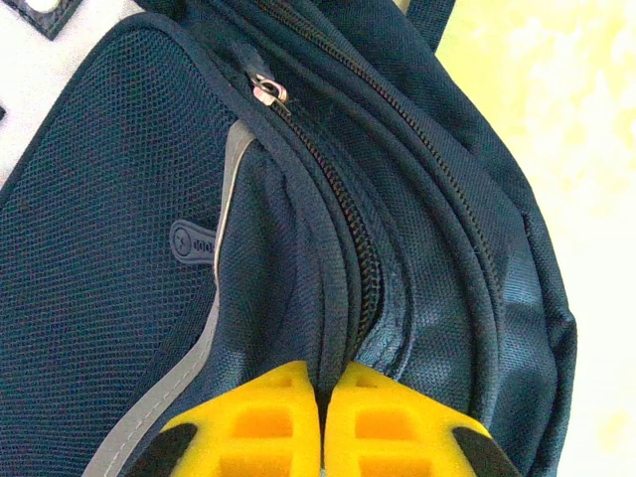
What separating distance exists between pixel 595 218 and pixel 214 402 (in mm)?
219

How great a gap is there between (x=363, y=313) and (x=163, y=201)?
0.082 m

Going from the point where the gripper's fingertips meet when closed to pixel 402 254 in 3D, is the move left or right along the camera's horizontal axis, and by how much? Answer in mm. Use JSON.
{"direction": "right", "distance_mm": 22}

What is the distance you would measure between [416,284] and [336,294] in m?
0.034

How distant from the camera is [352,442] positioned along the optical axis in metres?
0.059

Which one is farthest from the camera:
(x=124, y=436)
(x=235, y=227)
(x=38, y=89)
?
(x=38, y=89)

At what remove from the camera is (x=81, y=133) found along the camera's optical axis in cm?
14.0

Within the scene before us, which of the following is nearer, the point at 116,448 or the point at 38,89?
the point at 116,448

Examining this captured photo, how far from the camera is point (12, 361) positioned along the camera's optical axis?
0.151 meters

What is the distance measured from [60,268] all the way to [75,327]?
0.89 inches

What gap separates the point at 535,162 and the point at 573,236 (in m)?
0.044

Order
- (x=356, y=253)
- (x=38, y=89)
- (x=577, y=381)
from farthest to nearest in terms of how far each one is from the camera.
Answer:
(x=577, y=381), (x=38, y=89), (x=356, y=253)

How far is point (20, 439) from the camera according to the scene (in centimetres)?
15.3

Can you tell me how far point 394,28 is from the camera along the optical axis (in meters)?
0.170

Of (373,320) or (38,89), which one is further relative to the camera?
(38,89)

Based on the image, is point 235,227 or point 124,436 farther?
point 124,436

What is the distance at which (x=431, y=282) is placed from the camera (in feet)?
0.361

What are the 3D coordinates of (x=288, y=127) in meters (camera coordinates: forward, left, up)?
(0.099, 0.007, 0.028)

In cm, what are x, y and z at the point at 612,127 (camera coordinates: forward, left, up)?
(20.8, -15.9, 5.9)

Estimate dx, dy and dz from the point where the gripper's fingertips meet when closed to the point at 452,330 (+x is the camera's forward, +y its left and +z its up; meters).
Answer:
(0.017, -0.038, 0.003)

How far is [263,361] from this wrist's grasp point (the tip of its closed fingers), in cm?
2.6

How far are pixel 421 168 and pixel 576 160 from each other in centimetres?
14.6

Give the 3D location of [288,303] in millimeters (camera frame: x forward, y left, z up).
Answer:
(109, 8, -18)

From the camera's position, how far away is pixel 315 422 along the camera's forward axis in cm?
6.5

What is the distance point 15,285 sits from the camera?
0.148m

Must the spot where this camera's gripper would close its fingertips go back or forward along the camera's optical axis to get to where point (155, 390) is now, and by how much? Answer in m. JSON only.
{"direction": "forward", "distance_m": 0.036}

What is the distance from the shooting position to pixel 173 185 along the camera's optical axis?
0.427 feet
